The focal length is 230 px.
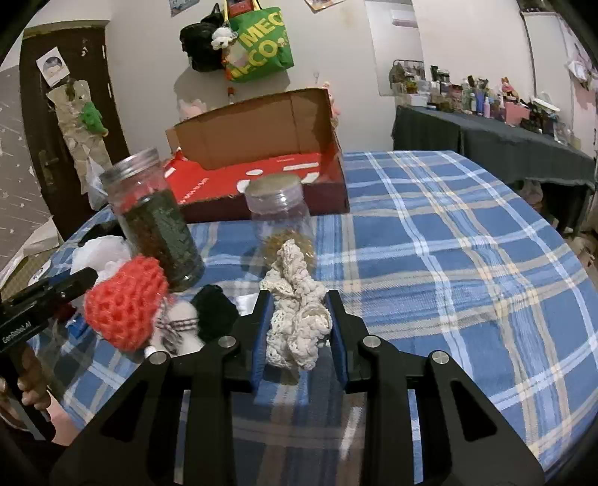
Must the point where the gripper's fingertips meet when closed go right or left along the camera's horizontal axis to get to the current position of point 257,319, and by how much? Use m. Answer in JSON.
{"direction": "left", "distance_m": 0.018}

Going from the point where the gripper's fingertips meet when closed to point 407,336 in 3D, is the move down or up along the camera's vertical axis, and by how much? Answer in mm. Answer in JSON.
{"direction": "down", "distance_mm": 25}

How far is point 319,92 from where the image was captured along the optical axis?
0.38 metres

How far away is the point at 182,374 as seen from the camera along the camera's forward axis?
0.06 metres

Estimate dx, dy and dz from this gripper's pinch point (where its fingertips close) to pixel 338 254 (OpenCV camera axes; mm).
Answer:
(35, -23, 71)

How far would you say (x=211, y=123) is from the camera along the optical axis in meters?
0.44

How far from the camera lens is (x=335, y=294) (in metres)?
0.11

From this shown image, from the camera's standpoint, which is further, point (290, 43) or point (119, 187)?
point (290, 43)

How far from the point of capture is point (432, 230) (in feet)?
0.66

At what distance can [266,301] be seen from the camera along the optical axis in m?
0.10

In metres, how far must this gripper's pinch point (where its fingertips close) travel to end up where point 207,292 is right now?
0.06

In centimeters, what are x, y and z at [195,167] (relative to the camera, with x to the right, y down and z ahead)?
(-23.5, -16.5, 48.2)

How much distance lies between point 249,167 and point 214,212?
224 millimetres

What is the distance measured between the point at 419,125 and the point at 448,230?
2.841 feet

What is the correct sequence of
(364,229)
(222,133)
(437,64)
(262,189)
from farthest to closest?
(437,64)
(222,133)
(364,229)
(262,189)

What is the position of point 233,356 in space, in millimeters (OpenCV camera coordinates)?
(-22, 41, 71)

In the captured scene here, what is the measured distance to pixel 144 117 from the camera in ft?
3.86

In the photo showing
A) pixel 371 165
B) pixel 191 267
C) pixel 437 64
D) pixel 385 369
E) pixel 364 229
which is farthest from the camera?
pixel 437 64

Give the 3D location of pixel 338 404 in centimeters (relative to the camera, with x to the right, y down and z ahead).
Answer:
(2.2, 8.8, 9.9)

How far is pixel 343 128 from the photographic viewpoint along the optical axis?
1.18 metres

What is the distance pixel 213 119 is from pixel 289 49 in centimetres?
77.6

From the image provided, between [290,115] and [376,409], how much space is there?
47.7 cm

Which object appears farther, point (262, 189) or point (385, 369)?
point (262, 189)

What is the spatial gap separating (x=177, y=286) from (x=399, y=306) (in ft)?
0.60

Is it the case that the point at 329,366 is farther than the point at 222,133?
No

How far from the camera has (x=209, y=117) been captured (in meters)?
0.43

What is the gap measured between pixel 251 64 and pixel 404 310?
1158 millimetres
